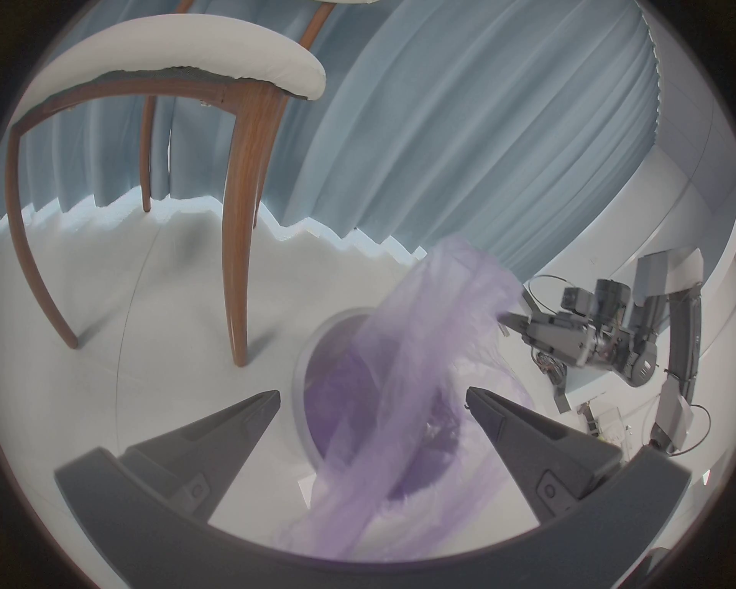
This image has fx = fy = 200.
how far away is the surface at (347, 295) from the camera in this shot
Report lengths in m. roughly 0.600 m
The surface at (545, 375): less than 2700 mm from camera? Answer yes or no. yes
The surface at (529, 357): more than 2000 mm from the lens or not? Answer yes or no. no
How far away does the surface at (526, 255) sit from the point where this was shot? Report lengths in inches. roughly 58.9 in
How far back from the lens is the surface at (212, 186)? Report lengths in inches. roughly 18.2 in
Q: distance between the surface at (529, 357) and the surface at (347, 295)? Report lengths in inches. roughly 55.4 in
